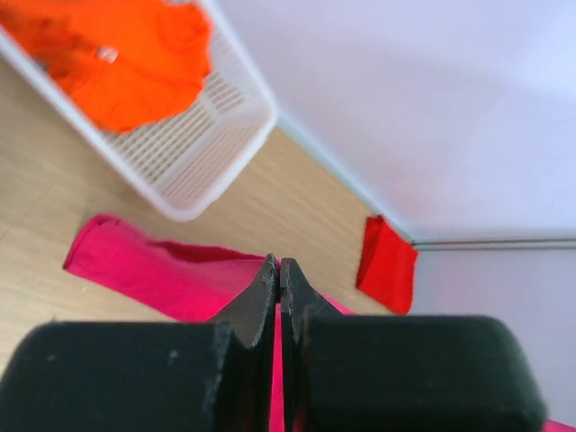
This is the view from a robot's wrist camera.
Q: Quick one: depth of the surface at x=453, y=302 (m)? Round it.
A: About 0.99 m from the camera.
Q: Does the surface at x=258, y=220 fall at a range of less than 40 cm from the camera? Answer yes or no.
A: no
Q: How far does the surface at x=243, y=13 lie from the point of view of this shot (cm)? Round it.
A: It's about 53 cm away.
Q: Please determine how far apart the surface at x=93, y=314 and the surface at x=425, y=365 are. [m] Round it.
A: I'd say 0.50 m.
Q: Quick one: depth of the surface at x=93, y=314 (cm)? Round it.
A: Looks like 44 cm.
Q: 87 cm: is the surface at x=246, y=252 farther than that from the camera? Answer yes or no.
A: no
